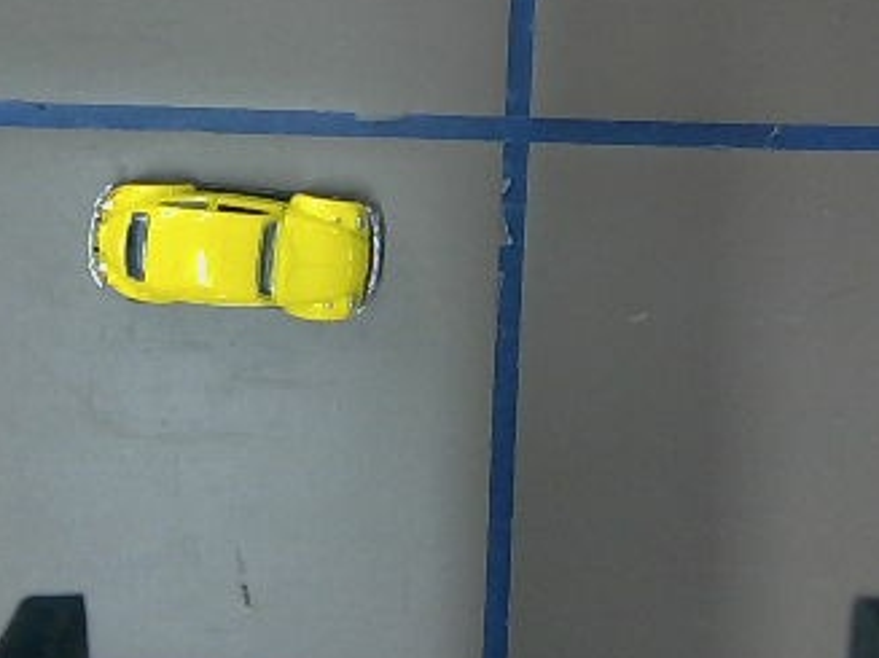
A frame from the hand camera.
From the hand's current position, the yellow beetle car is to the left.
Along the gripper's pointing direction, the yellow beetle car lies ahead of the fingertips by 30.6 centimetres.
